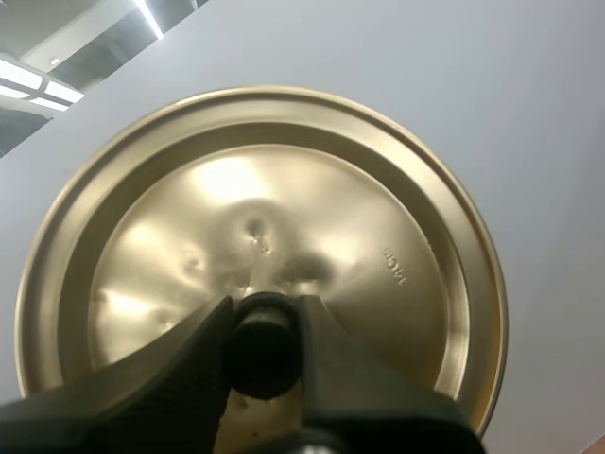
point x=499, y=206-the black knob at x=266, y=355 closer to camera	The black knob at x=266, y=355.
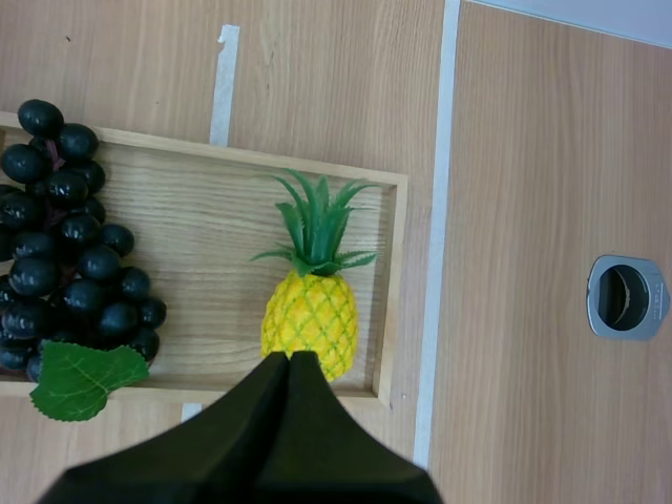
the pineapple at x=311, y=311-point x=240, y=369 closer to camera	The pineapple at x=311, y=311.
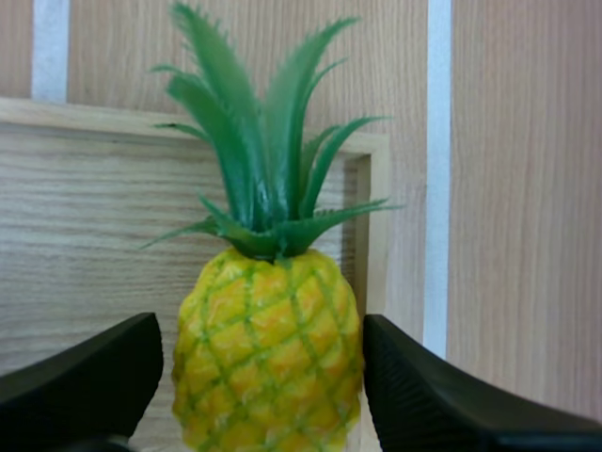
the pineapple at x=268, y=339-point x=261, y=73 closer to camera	The pineapple at x=268, y=339.
